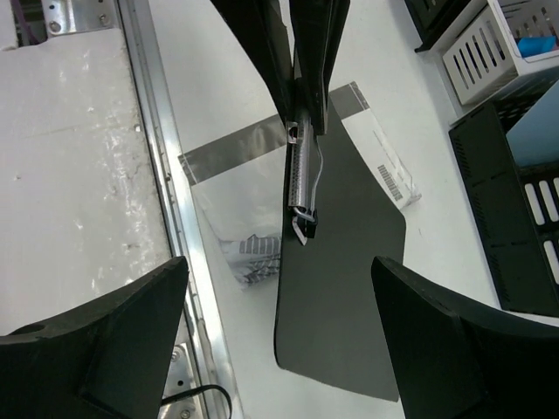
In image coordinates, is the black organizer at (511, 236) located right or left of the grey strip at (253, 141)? right
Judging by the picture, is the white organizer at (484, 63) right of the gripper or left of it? right
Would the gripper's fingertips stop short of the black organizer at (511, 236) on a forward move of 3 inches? yes
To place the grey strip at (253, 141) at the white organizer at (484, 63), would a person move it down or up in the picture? up
